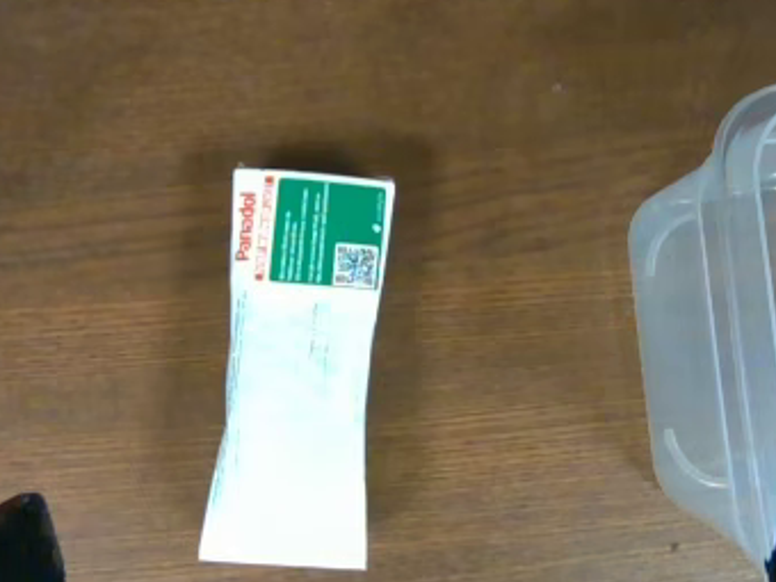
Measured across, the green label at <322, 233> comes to 3.3 cm.
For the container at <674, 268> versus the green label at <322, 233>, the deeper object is the container.
